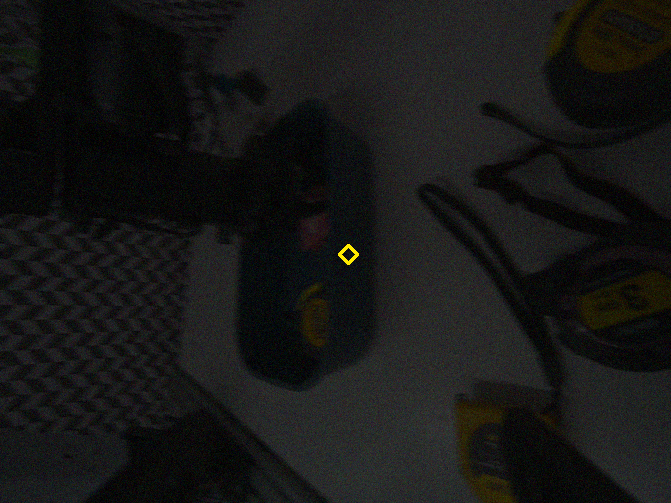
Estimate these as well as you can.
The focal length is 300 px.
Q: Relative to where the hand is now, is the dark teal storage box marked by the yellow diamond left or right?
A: Right, no doubt.
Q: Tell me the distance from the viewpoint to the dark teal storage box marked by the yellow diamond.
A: I'd estimate 0.25 m.
